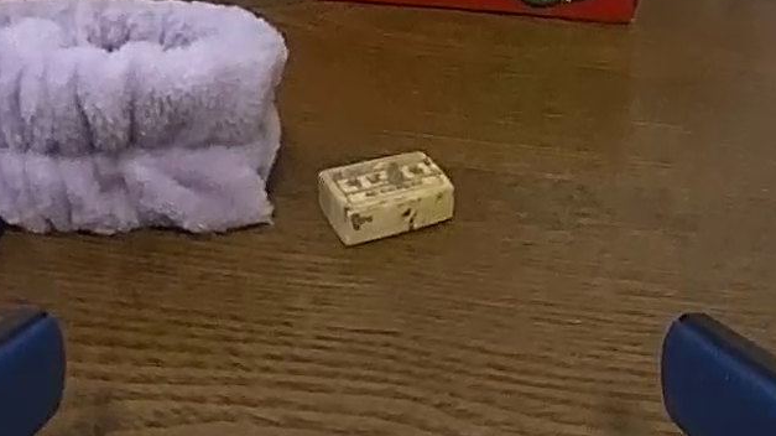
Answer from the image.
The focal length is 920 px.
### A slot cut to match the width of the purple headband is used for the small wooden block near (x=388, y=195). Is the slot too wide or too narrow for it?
Too wide

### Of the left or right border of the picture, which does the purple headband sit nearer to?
Left

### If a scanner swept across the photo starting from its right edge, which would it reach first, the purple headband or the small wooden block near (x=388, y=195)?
The small wooden block

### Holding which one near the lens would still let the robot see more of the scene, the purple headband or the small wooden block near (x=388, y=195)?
The small wooden block

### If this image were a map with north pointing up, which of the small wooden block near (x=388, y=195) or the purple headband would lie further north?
The purple headband

